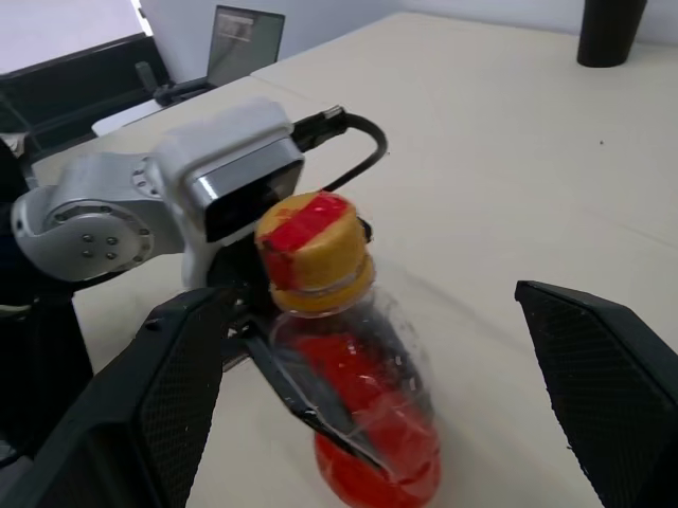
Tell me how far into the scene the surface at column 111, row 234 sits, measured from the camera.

About 8.8in.

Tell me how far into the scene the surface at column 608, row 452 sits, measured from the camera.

About 2.8in.

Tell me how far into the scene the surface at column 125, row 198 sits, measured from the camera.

About 8.5in.

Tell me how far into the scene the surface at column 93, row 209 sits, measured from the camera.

About 8.4in.

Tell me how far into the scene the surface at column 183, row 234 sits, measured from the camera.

About 6.7in.

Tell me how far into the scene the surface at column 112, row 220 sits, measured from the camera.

About 8.6in.

